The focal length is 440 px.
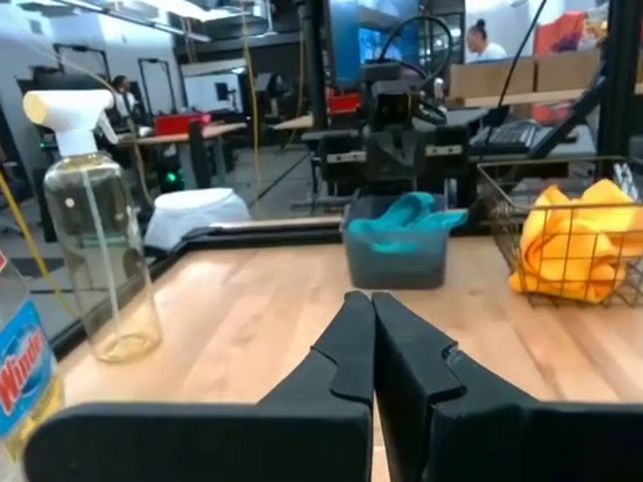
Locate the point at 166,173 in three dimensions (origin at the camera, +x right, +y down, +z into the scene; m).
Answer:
(-1.776, -0.776, 5.022)

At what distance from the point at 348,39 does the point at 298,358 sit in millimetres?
1121

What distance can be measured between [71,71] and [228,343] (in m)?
5.66

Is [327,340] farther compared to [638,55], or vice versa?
[638,55]

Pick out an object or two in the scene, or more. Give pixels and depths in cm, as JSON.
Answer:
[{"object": "dark grey bin", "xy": [394, 261], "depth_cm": 55.1}]

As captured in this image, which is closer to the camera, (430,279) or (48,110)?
(48,110)

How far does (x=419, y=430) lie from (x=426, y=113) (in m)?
0.56

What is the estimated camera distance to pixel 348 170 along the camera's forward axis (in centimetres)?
55.4

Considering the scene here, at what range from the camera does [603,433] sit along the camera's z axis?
34mm

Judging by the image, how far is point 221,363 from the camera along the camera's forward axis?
0.44 meters

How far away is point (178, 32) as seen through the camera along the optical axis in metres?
5.42

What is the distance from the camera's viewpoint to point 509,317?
18.43 inches

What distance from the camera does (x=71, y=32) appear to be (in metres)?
5.32

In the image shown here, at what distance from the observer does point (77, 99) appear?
405 mm

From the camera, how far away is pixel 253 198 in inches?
180.91

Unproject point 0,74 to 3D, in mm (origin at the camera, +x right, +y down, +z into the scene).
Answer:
(-3760, -1954, 5130)

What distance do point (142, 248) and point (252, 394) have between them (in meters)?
0.20

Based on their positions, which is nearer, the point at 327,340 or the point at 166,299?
the point at 327,340
